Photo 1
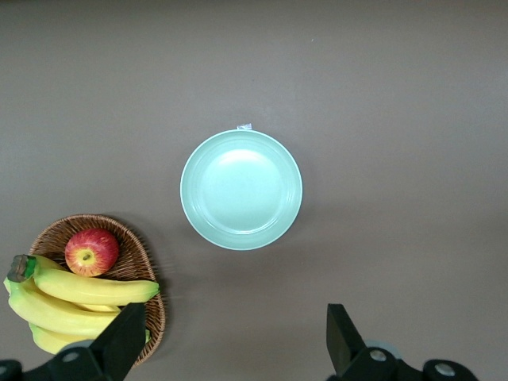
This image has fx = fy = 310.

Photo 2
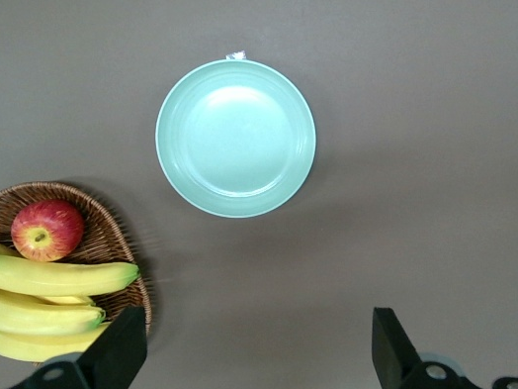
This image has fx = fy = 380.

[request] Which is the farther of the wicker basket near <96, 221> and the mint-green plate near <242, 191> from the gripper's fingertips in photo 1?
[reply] wicker basket
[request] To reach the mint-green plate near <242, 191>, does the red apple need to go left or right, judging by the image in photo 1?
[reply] right
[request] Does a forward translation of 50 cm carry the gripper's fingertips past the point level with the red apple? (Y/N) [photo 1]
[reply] Y
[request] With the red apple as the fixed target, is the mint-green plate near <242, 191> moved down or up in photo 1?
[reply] down
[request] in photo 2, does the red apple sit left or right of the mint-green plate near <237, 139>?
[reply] left
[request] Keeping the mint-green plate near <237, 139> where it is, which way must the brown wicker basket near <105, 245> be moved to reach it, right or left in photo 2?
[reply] right
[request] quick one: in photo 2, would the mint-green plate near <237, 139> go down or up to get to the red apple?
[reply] down
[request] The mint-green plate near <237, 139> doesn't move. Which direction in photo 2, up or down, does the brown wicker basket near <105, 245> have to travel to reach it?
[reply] up
